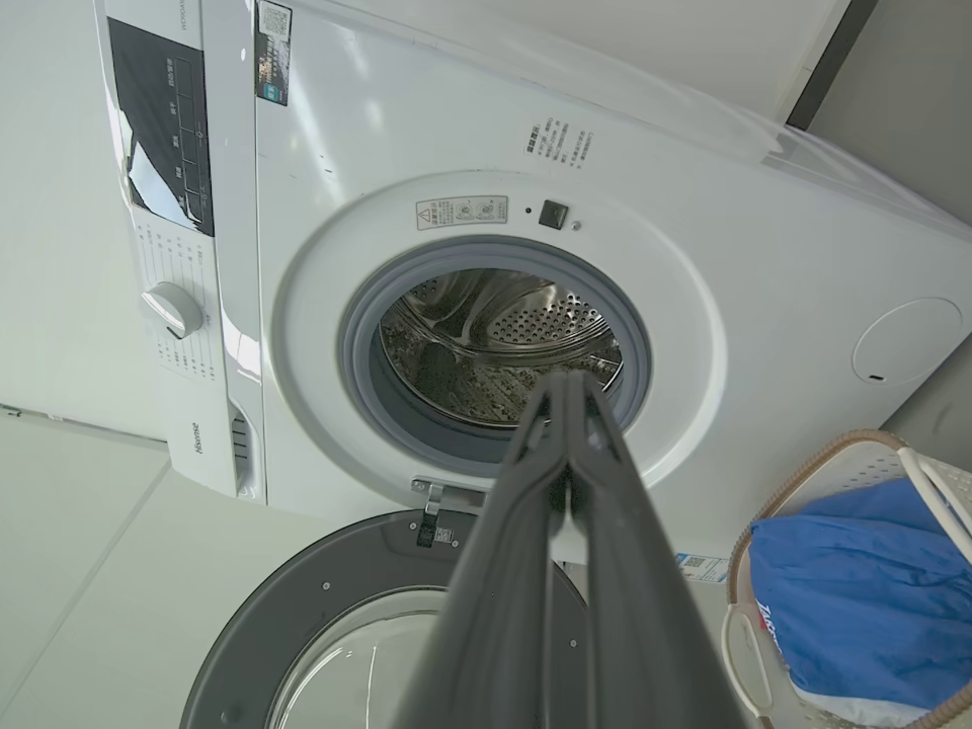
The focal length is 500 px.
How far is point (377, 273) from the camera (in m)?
0.472
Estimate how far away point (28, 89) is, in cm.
82.5
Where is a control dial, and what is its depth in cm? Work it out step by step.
Location: (170, 307)
Edges: (153, 287), (193, 331)
Span in pixels = sqrt((193 - 153)^2 + (331 - 287)^2) = 59 px
True span ≈ 5.3 cm
Depth = focal length * true span / span in pixels = 500 * 5.3 / 59 = 44.9 cm
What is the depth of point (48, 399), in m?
1.267
